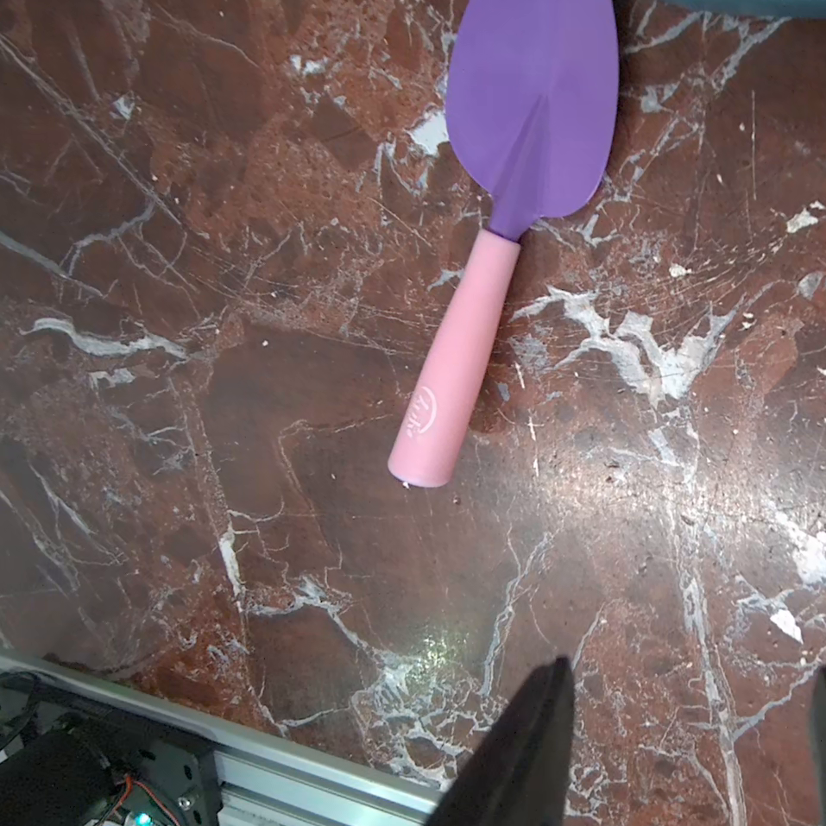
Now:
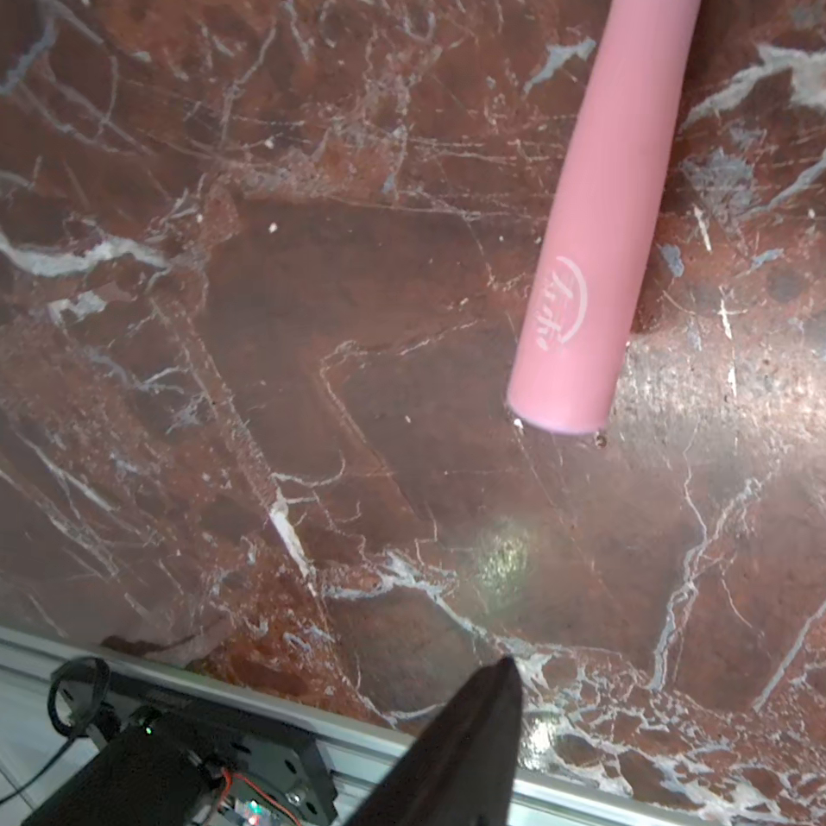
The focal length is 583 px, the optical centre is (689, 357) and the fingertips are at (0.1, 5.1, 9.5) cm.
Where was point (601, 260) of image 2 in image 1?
[447, 390]
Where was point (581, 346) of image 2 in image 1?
[431, 437]
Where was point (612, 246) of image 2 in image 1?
[455, 383]
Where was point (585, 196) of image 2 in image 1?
[442, 355]
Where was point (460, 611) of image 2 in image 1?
[350, 627]
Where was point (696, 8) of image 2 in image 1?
[511, 269]
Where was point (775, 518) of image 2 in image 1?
[561, 560]
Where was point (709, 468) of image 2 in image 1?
[522, 523]
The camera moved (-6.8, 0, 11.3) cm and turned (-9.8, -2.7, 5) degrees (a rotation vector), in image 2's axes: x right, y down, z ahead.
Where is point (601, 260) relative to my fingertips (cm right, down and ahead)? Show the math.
Same point in image 1: (447, 390)
Lens distortion: small
Corrected for the turn = (447, 390) rotated by (9.8, 2.7, -5) degrees = (478, 310)
Disparity in x = 478 - 601 = -123 px
Pixels from centre = 478 - 689 = -211 px
Depth = (focal length * move right - pixels from centre * move ahead) / disparity = (583 * (-6.8) - (-211) * 11.3) / (-123) = (-3964.4 - (-2384.3)) / (-123) = -1580.1 / (-123) = 12.8 cm
Right of the camera = (x - centre x) * depth / focal length = (601 - 689) * 12.8 / 583 = -1.9 cm
Down from the camera = (y - centre y) * depth / focal length = (260 - 357) * 12.8 / 583 = -2.1 cm
Offset = (right, down, depth) - fingertips = (-1.9, -2.1, 12.8) - (0.1, 5.1, 9.5) = (-2.0, -7.2, 3.3) cm
Between the fingers? no
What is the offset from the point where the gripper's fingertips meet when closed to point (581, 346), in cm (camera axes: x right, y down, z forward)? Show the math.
Same point in image 1: (431, 437)
Lens distortion: small
Corrected for the turn = (431, 437) rotated by (9.8, 2.7, -5) degrees = (469, 357)
Disparity in x = 469 - 581 = -112 px
Pixels from centre = 469 - 689 = -220 px
Depth = (focal length * move right - pixels from centre * move ahead) / disparity = (583 * (-6.8) - (-220) * 11.3) / (-112) = (-3964.4 - (-2486)) / (-112) = -1478.4 / (-112) = 13.2 cm
Right of the camera = (x - centre x) * depth / focal length = (581 - 689) * 13.2 / 583 = -2.4 cm
Down from the camera = (y - centre y) * depth / focal length = (346 - 357) * 13.2 / 583 = -0.2 cm
Offset = (right, down, depth) - fingertips = (-2.4, -0.2, 13.2) - (0.1, 5.1, 9.5) = (-2.5, -5.3, 3.7) cm
Between the fingers? no
